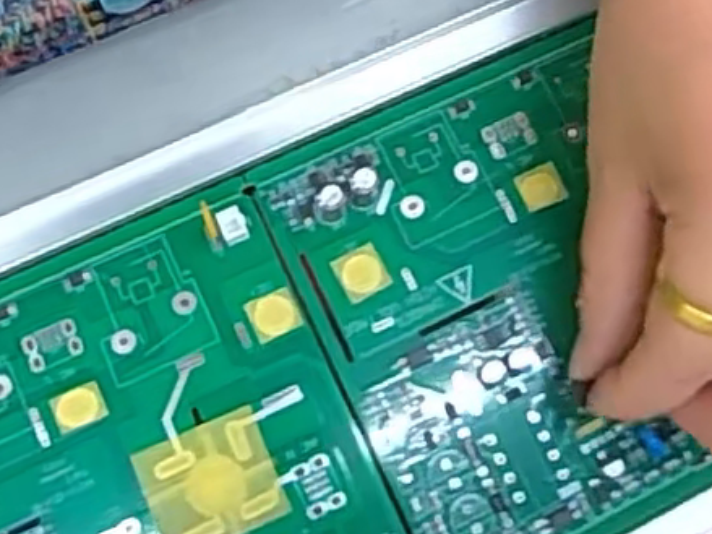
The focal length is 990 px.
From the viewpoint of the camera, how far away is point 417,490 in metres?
0.253

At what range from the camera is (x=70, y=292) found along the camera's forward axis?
26.0 cm

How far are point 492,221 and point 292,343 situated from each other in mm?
62

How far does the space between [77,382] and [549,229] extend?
129 mm

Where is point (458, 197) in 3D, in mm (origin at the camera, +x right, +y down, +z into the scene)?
(28, -19, 268)

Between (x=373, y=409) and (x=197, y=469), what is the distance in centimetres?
4.6

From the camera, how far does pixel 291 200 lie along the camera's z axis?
10.49 inches

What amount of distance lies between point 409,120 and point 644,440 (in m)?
0.104

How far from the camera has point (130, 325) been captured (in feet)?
0.850

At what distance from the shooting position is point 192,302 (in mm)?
260

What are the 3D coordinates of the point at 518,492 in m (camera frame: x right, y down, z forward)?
(0.041, 0.056, 0.254)

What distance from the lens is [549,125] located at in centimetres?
27.4

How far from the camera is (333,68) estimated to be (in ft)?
0.855

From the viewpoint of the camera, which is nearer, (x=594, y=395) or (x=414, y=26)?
(x=594, y=395)

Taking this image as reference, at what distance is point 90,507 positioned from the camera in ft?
0.823

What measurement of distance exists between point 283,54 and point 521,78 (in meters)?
0.067

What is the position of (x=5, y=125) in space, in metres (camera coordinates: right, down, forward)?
(-0.091, -0.037, 0.259)

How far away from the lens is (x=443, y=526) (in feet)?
0.826

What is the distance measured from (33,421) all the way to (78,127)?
2.96 inches
